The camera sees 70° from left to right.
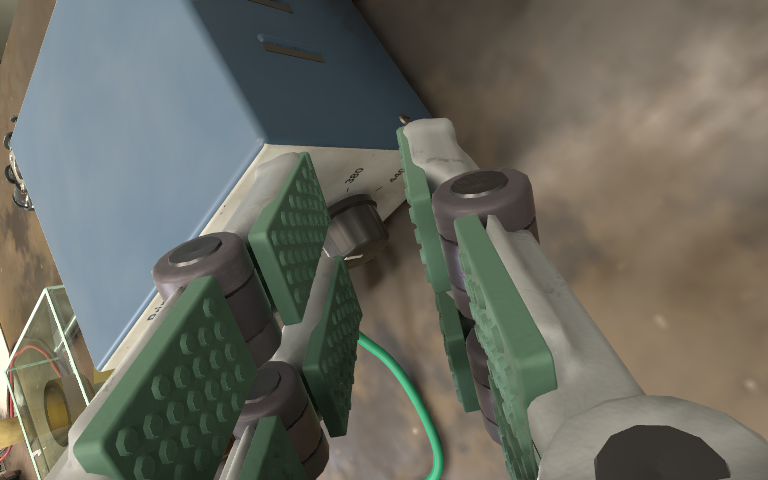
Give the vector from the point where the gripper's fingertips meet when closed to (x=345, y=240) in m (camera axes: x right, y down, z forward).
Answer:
(-0.013, -0.005, 0.077)

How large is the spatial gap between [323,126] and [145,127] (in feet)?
0.212

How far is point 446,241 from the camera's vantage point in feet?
0.286

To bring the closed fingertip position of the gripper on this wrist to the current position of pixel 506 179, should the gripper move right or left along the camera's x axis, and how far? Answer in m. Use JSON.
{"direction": "right", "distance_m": 0.021}

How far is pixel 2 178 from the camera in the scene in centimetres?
59.7

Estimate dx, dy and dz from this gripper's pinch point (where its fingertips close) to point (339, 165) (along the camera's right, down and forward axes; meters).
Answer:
(-0.013, -0.030, 0.056)

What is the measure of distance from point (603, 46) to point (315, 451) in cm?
16.9

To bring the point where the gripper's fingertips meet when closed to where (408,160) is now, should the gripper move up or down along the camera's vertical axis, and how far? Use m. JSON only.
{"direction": "up", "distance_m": 0.021}

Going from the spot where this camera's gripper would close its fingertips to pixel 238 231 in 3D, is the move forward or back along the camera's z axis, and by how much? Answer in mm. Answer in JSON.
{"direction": "back", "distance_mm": 28}

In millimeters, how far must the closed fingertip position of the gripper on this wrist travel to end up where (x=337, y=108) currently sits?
77

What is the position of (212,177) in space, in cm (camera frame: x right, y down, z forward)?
(-5.2, -1.9, 16.7)

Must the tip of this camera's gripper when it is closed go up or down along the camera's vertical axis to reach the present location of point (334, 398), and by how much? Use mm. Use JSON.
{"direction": "down", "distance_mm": 28}

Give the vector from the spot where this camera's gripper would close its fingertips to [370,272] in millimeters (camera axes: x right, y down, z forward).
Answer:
(-5, 11, 148)

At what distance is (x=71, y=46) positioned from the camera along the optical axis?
218 millimetres

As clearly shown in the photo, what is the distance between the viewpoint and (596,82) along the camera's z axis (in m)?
0.200

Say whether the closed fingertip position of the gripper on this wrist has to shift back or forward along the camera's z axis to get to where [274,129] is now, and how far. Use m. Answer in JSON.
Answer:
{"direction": "forward", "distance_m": 0.028}

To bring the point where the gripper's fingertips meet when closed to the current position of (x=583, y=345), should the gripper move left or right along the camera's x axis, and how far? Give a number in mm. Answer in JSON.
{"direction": "right", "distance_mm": 22}

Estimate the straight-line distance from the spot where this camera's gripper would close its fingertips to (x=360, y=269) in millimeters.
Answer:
153

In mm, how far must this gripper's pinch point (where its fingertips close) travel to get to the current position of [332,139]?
59

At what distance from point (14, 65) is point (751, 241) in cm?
63.2
